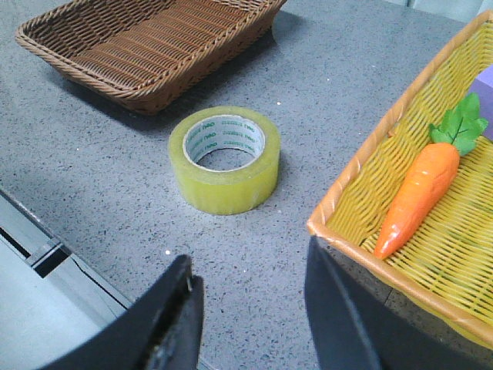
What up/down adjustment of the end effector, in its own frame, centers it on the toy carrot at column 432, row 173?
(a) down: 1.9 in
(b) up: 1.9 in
(a)
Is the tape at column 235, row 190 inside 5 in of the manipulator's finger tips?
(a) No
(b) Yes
(a)
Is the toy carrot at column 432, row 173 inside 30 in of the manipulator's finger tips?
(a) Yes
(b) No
(a)
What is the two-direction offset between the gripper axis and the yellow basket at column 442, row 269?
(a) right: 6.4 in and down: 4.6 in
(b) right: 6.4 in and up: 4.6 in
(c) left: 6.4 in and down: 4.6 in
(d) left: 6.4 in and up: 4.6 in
(a)
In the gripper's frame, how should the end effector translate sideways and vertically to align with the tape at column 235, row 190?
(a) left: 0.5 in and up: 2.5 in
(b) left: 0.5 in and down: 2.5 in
(b)
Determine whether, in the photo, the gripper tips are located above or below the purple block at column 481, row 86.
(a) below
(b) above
(a)
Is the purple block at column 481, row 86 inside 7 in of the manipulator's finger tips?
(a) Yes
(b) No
(b)
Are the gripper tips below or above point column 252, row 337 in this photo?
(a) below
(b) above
(b)
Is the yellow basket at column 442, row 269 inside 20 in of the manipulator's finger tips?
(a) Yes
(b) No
(a)
